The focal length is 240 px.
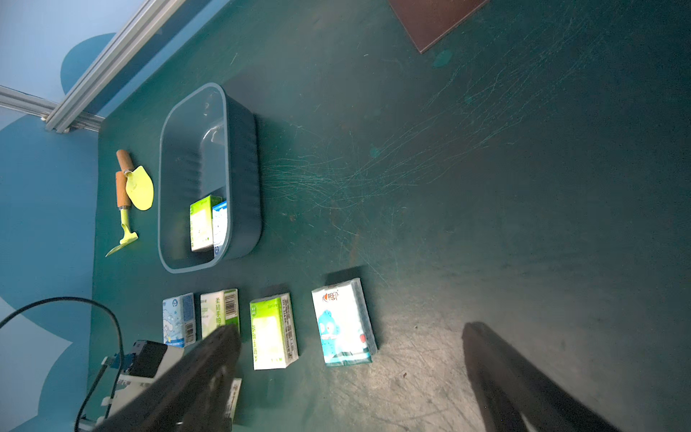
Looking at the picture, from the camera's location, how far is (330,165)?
0.32 m

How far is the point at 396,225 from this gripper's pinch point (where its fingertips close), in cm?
18.3

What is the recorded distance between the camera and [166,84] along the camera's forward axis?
1.795ft

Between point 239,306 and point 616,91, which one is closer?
point 616,91

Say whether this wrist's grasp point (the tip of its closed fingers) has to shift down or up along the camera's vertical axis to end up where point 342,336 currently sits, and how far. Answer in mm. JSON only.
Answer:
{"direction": "down", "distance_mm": 76}

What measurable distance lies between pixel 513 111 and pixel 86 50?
83.6 cm

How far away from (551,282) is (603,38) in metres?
0.20

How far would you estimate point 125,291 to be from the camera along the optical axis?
52.5 cm

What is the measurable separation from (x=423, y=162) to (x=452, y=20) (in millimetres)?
149

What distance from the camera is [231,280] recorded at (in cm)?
37.6

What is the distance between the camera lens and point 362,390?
262mm

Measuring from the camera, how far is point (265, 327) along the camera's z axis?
30.2 centimetres

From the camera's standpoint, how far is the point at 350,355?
24.8cm

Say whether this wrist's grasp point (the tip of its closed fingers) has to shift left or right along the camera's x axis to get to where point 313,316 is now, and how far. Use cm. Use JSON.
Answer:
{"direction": "left", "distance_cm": 3.9}

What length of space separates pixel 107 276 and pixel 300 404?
58.8 cm

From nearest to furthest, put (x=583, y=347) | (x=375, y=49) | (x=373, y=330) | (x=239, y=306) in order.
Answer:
1. (x=583, y=347)
2. (x=373, y=330)
3. (x=375, y=49)
4. (x=239, y=306)

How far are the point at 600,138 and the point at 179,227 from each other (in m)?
0.52

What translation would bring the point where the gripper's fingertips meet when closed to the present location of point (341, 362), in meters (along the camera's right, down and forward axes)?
(-0.004, 0.101, 0.157)

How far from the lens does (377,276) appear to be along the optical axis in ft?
0.88

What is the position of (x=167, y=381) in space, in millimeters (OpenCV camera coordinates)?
(-48, 45, 66)

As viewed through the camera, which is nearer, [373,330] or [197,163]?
[373,330]

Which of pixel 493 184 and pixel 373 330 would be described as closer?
pixel 493 184

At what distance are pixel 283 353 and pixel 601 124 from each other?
0.37 meters

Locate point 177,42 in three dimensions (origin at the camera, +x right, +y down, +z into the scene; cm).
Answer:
(-36.8, -33.5, 53.2)

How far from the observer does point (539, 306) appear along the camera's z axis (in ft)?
0.66

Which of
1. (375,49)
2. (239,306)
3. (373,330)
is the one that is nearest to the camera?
(373,330)

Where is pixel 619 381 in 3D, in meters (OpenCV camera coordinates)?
(0.200, 0.119, 0.176)
